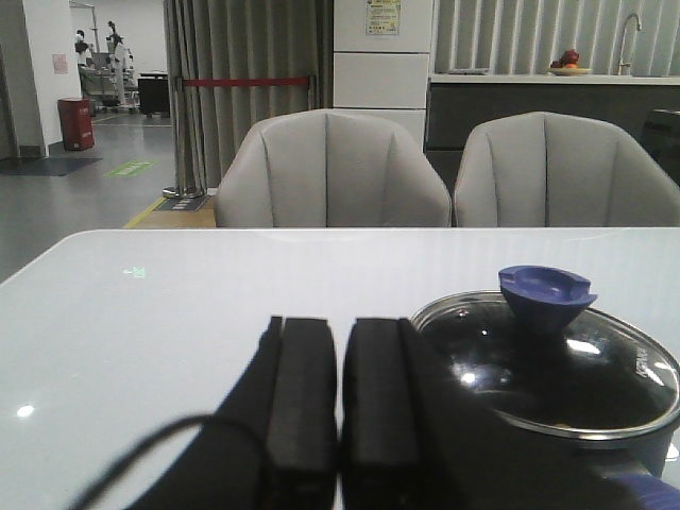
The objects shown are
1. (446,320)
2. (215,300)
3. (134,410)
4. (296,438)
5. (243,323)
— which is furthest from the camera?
(215,300)

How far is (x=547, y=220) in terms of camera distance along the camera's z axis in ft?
3.960

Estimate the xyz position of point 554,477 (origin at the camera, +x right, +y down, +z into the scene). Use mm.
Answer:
(26, 31, 65)

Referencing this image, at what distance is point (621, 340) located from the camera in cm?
35.2

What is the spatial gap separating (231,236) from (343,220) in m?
0.396

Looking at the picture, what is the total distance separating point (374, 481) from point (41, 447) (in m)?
0.398

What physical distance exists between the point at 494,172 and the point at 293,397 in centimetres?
114.8

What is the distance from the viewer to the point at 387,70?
3175mm

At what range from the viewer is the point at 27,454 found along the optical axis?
1.231ft

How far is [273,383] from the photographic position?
3.49 inches

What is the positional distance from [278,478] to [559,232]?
0.894m

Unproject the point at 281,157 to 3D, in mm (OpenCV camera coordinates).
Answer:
(-131, -160, 1135)

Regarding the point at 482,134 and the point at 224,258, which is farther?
the point at 482,134

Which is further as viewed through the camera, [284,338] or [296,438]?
[284,338]

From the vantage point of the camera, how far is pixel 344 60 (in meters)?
3.174

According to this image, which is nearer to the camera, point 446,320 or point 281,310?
point 446,320

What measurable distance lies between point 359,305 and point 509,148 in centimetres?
72.7

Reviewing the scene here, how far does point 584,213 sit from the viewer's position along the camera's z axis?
1177 millimetres

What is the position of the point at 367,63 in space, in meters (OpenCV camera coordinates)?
(0.159, -1.019, 3.168)

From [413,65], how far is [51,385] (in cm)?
300.6

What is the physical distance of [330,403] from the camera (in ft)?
0.284

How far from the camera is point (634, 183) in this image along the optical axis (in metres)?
1.124

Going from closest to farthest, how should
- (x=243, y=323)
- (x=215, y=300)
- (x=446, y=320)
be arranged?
1. (x=446, y=320)
2. (x=243, y=323)
3. (x=215, y=300)
